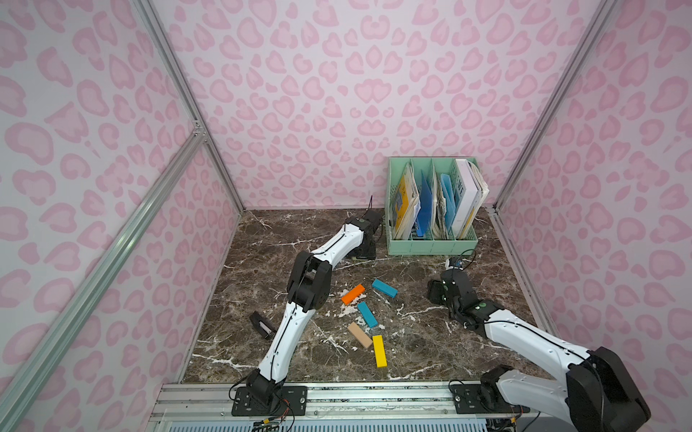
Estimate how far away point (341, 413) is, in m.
0.735
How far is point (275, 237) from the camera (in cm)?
113.8
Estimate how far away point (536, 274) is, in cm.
103.3
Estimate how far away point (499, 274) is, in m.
1.014
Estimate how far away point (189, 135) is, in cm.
91.0
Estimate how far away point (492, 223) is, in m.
1.197
